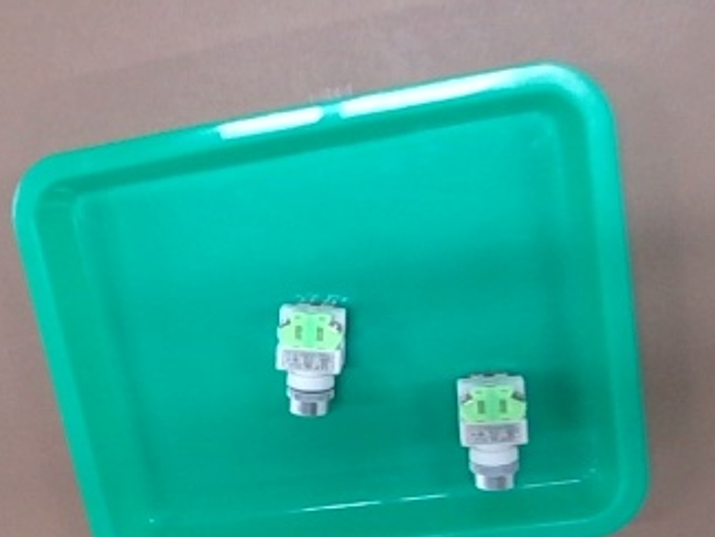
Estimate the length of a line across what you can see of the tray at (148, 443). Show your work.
Actual size ≈ 33.5 cm
Edges: (50, 375), (632, 292)
Apparent size = √((632 - 50)² + (375 - 292)²) = 588 px
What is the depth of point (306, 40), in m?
0.467
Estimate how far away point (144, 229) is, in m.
0.510
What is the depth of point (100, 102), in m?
0.493
